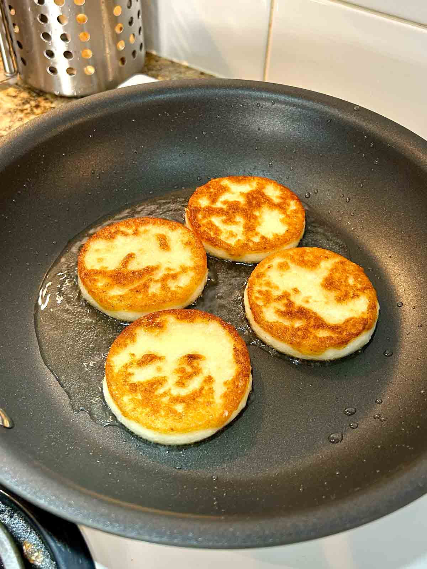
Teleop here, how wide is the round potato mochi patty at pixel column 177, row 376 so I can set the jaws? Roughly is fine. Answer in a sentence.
The round potato mochi patty at pixel column 177, row 376 measures 0.07 m across.

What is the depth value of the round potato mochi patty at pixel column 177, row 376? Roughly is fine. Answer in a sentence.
The distance between the camera and the round potato mochi patty at pixel column 177, row 376 comes out to 0.40 m.

